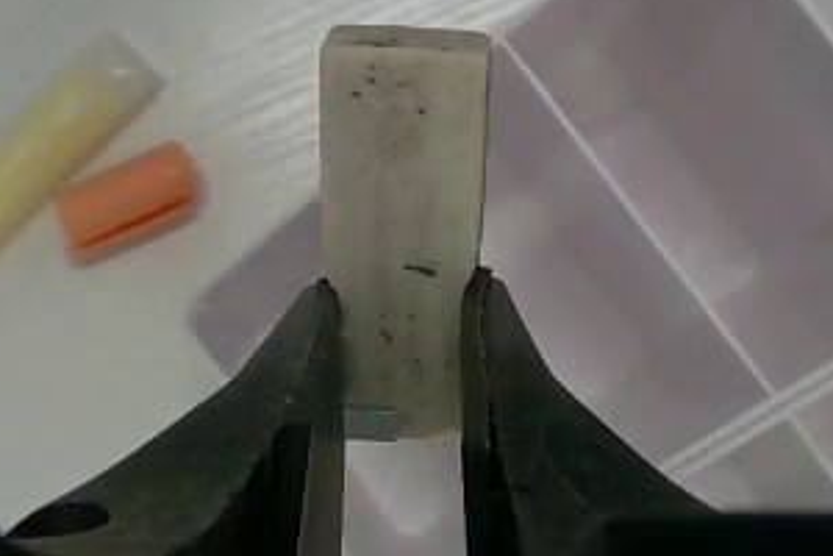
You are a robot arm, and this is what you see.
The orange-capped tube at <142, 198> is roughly 2.2 centimetres across.
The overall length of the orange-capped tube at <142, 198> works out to 4.2 centimetres.
